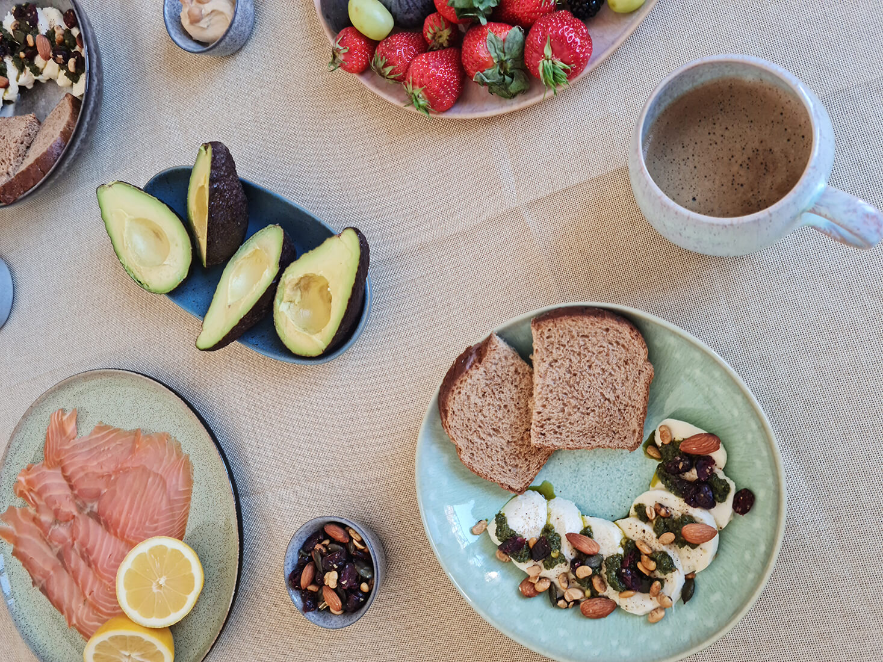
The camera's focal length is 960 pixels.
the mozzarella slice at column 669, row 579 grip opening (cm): 6
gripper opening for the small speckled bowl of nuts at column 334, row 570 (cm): 7
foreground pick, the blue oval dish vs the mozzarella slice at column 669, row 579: mozzarella slice
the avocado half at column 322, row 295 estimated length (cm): 9
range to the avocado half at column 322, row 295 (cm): 66
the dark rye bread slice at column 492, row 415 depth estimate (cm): 64
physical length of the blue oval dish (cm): 18
